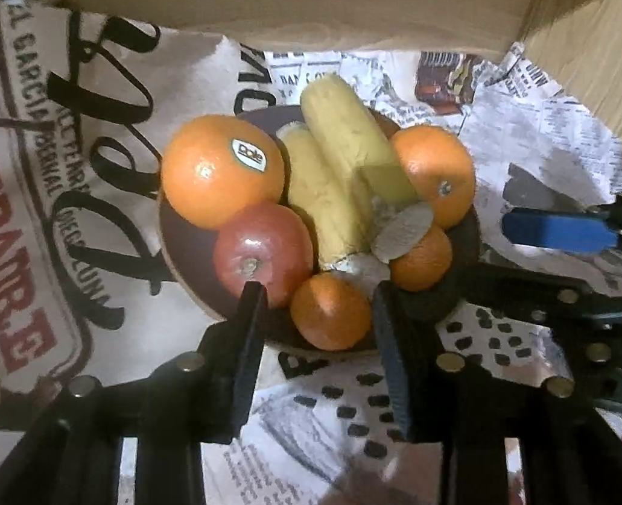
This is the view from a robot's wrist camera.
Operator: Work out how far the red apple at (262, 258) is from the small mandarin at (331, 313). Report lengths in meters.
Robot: 0.037 meters
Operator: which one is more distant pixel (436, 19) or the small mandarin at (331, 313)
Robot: pixel (436, 19)
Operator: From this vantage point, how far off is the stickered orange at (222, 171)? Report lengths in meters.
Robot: 0.168 meters
